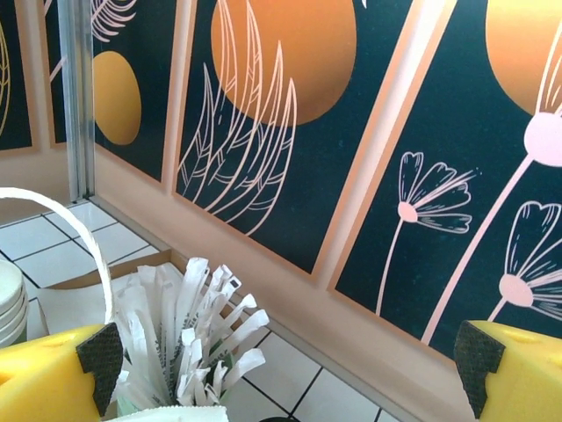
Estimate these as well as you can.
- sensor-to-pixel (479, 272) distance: 16.2 in
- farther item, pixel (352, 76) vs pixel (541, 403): pixel (352, 76)
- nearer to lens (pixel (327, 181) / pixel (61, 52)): pixel (327, 181)
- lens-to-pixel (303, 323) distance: 23.1 in
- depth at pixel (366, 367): 21.3 in
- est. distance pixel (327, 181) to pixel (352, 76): 5.5 in
